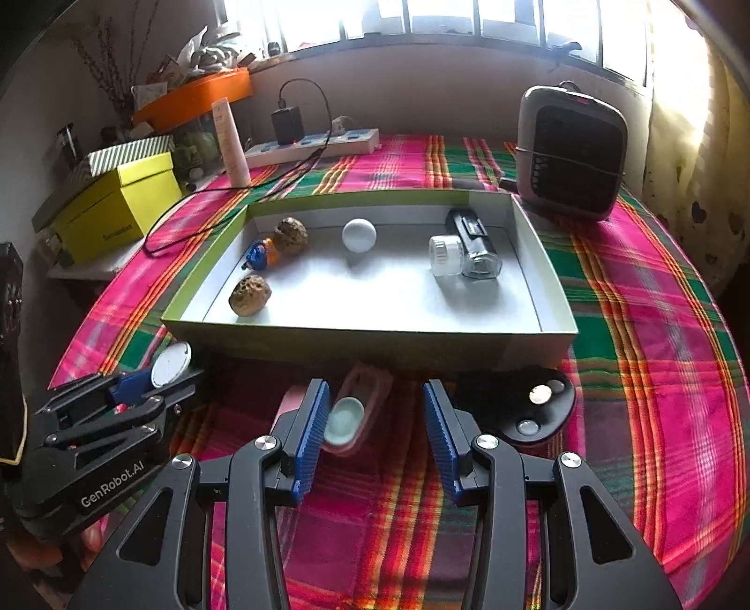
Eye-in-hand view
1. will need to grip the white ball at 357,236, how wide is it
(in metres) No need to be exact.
Just about 0.03m.
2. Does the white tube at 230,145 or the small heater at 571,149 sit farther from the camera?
The white tube is further.
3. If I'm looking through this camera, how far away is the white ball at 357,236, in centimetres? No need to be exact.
Looks like 21cm.
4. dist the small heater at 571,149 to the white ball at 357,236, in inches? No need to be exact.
About 9in, straight-line.
